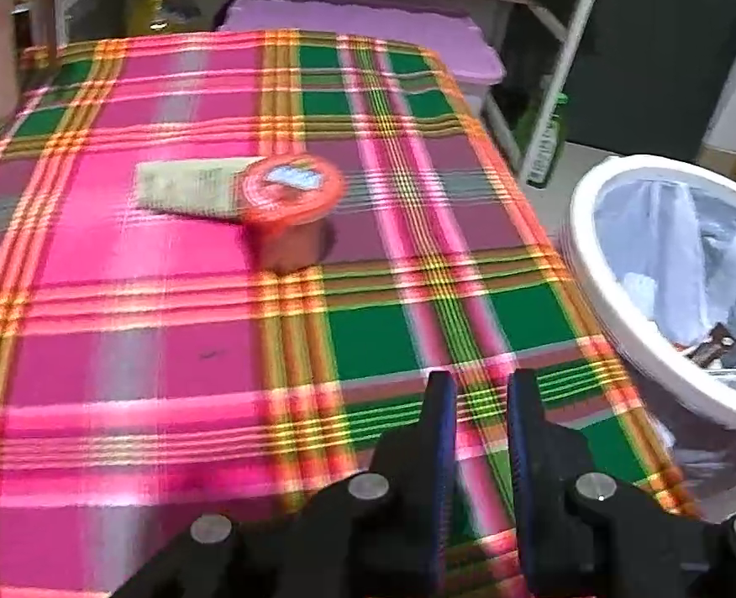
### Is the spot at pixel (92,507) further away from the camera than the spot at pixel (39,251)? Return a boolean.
false

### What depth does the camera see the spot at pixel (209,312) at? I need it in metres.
0.215 metres

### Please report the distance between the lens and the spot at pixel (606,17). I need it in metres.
1.045 metres

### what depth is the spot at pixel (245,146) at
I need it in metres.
0.293 metres

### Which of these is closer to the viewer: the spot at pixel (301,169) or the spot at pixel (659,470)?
the spot at pixel (659,470)

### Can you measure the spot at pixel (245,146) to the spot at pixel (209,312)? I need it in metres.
0.123 metres

